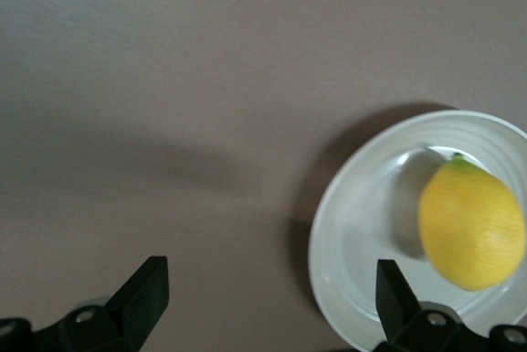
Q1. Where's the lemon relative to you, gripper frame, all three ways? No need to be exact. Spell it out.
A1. right eleven centimetres / up one centimetre / forward four centimetres

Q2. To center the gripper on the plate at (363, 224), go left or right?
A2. right

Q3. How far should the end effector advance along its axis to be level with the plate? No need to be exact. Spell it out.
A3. nine centimetres

